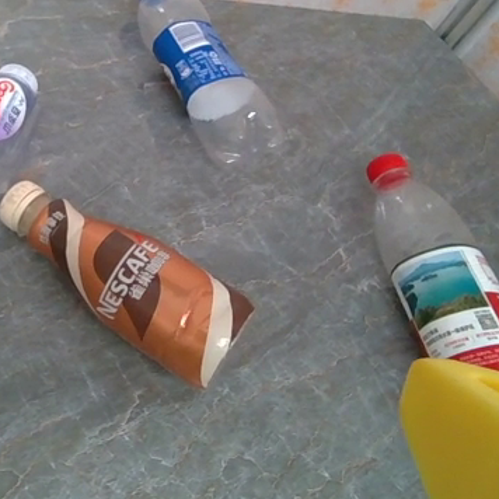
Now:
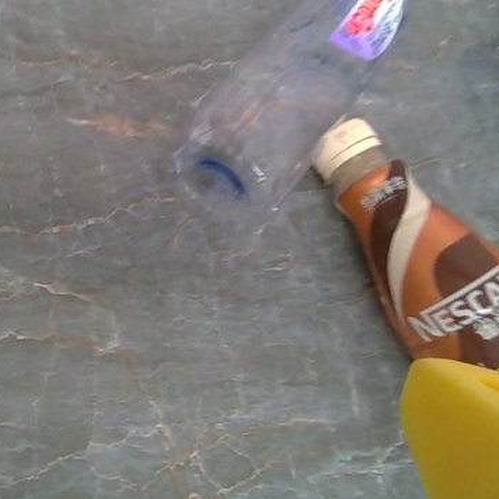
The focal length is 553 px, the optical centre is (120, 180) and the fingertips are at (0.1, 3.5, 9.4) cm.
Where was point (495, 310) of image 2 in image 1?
[137, 276]
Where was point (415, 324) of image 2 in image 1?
[101, 311]
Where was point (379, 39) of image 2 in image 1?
[9, 122]
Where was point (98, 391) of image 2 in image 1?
out of view
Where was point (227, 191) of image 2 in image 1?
out of view
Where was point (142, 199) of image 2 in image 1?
out of view
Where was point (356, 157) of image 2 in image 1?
[27, 209]
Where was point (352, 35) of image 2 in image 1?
out of view
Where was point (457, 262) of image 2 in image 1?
[106, 254]
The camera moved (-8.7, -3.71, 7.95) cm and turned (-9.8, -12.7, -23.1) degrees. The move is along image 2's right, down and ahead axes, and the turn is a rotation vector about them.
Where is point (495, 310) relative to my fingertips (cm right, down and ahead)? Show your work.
Same point in image 1: (137, 276)
Lens distortion: small
With the camera's turn undone = (137, 276) rotated by (9.8, 12.7, 23.1) degrees = (237, 207)
Shift in x = 237 - 495 = -258 px
Pixels from centre = 237 - 120 = 117 px
Depth = (focal length * move right - pixels from centre * move ahead) / shift = (553 * (-8.7) - 117 * 7.95) / (-258) = (-4811.1 - 930.15) / (-258) = -5741.25 / (-258) = 22.3 cm
Right of the camera ~ 15.3 cm
Down from the camera ~ 5.3 cm
From the fingertips = (right, down, depth) - fingertips = (15.3, 5.3, 22.3) - (0.1, 3.5, 9.4) = (15.2, 1.8, 12.9) cm
Is that point where the fingertips would close? no
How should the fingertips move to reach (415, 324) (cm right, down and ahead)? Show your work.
Same point in image 1: (101, 311)
Lens distortion: small
With the camera's turn undone = (101, 311) rotated by (9.8, 12.7, 23.1) degrees = (190, 224)
Shift in x = 190 - 415 = -225 px
Pixels from centre = 190 - 120 = 70 px
Depth = (focal length * move right - pixels from centre * move ahead) / shift = (553 * (-8.7) - 70 * 7.95) / (-225) = (-4811.1 - 556.5) / (-225) = -5367.6 / (-225) = 23.9 cm
Right of the camera ~ 12.9 cm
Down from the camera ~ 6.3 cm
From the fingertips = (right, down, depth) - fingertips = (12.9, 6.3, 23.9) - (0.1, 3.5, 9.4) = (12.8, 2.8, 14.5) cm
Is that point where the fingertips would close? no
